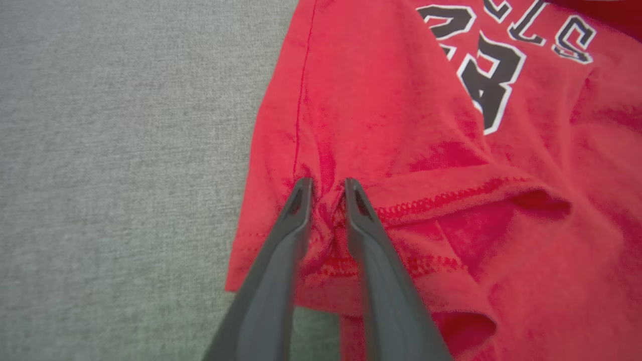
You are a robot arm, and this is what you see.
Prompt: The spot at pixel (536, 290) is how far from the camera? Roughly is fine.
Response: The camera is 4 inches from the spot at pixel (536, 290).

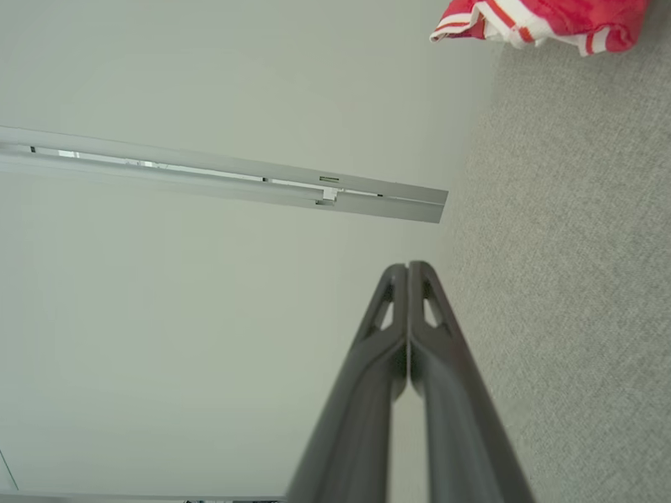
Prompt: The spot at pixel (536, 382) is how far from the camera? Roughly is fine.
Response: The camera is 8 inches from the spot at pixel (536, 382).

